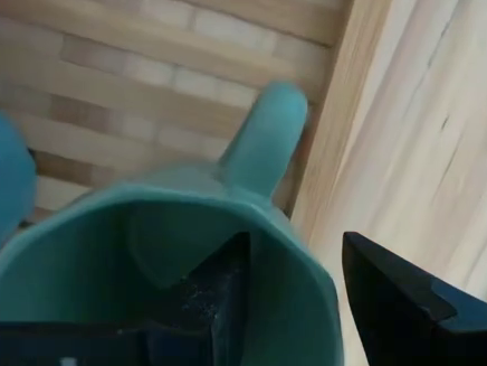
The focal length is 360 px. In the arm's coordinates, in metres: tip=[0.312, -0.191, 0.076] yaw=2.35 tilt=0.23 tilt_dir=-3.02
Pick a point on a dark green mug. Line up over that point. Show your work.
Dark green mug: pixel (135, 259)
Spot straight below the gripper: (301, 247)
Offset right in the image ≈ -0.060 m
Offset up in the image ≈ -0.019 m
Image right, in the arm's axes = (cos(yaw), sin(yaw)) = (cos(2.35), sin(2.35)) = (-0.703, 0.711)
Image up, in the arm's axes = (-sin(yaw), cos(yaw)) = (-0.711, -0.703)
Move = offset right × image right + offset up × image up = -0.060 × (-0.703, 0.711) + (-0.019) × (-0.711, -0.703) = (0.056, -0.029) m
Goal = tip + move = (0.312, -0.191) + (0.056, -0.029) = (0.368, -0.220) m
Length of the move = √(0.056² + (-0.029)²) = 0.063 m
Lined up already (within 0.02 m)? 0.063 ≥ 0.02, so no
